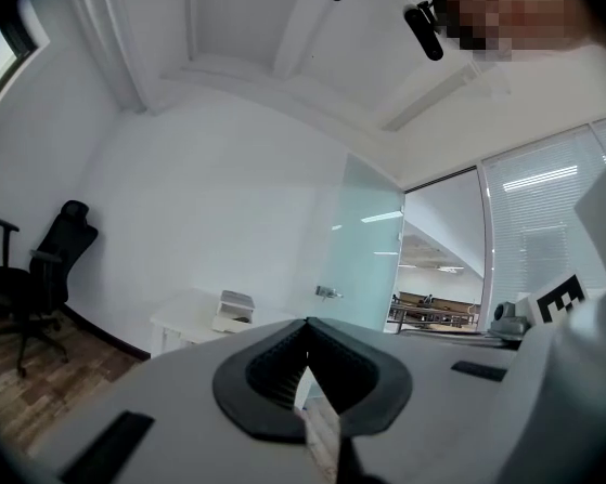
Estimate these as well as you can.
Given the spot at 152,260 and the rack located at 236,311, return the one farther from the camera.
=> spot at 152,260
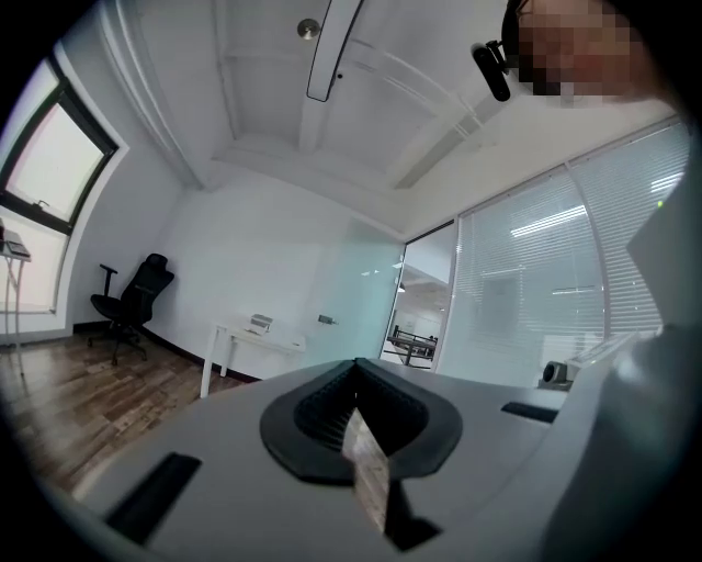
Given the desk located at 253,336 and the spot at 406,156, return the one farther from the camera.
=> spot at 406,156
